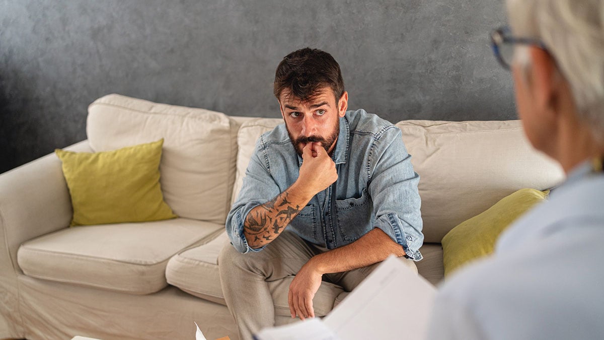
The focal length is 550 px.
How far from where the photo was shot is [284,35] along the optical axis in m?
2.57

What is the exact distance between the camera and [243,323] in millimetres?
1665

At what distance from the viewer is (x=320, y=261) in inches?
63.2

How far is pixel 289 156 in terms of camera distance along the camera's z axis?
1811 mm

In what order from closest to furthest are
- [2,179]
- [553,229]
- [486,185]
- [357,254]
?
1. [553,229]
2. [357,254]
3. [486,185]
4. [2,179]

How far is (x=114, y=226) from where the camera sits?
2.34 metres

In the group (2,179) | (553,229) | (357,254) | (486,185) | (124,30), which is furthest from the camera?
(124,30)

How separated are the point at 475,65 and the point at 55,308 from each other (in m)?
2.00

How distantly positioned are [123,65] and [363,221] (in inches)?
69.6

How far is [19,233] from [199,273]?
0.85m

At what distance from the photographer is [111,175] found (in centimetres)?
239

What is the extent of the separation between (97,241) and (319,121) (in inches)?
42.9

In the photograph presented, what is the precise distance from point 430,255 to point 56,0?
7.83ft

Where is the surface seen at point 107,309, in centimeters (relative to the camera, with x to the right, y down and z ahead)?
(-75, 54, 213)

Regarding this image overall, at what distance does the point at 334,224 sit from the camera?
180 cm

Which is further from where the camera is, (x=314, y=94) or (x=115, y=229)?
(x=115, y=229)

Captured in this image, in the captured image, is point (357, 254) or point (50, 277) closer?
point (357, 254)

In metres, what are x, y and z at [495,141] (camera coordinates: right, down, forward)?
(0.69, -0.10, 1.96)

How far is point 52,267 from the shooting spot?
213cm

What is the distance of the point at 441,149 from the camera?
2.01 meters

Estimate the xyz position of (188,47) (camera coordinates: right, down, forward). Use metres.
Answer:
(-0.57, -0.62, 2.77)

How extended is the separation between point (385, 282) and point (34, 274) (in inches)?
70.6

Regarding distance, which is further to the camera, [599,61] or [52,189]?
[52,189]
